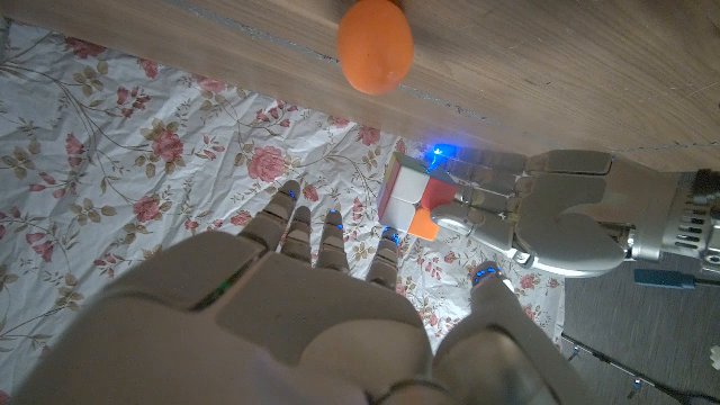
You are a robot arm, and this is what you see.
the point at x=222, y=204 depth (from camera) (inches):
22
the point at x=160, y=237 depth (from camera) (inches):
21
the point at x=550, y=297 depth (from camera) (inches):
37
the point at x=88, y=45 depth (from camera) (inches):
18
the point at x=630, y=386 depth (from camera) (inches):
62
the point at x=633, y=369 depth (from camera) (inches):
63
